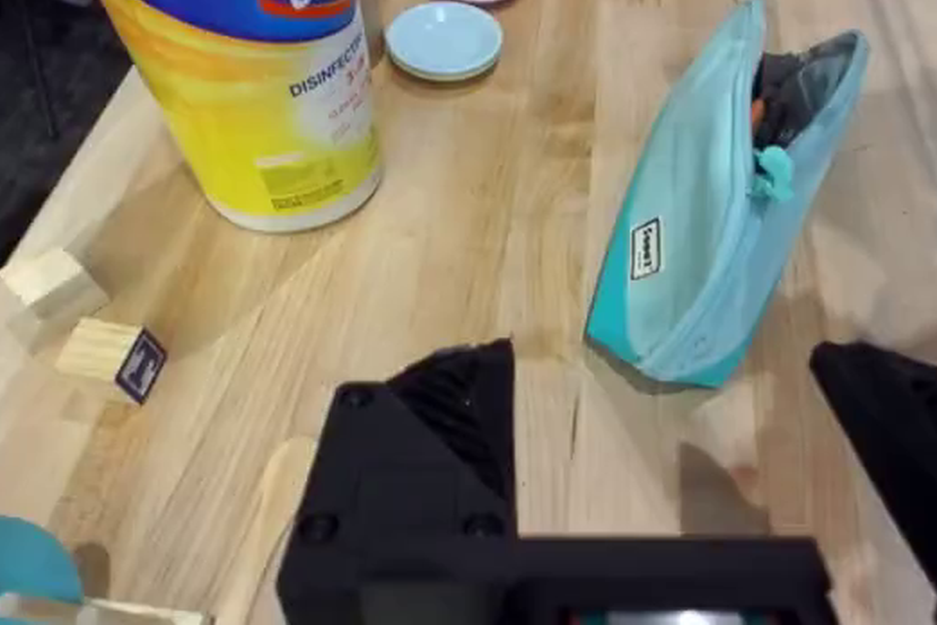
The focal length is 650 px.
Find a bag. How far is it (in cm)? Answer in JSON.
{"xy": [720, 194], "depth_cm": 28.8}
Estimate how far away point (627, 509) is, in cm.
30.3
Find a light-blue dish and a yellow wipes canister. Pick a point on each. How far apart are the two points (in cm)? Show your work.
Light-blue dish: pixel (444, 35), depth ≈ 45.8 cm
Yellow wipes canister: pixel (245, 44), depth ≈ 26.9 cm
Difference across the image ≈ 10.3 cm
Depth difference = 45.8 - 26.9 = 18.9 cm
Distance = sqrt(difference across the image^2 + depth difference^2) = sqrt(10.3^2 + 18.9^2) = 21.5 cm
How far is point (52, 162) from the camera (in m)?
1.516
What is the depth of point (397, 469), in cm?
15.2
